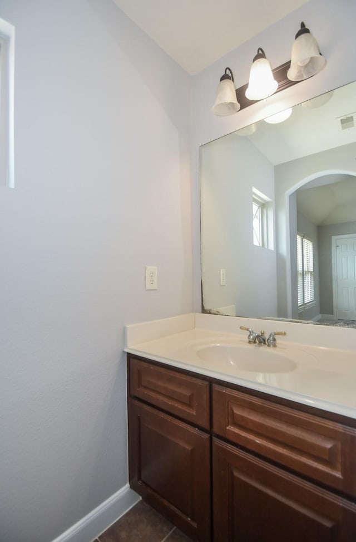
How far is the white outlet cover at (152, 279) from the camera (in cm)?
134.8
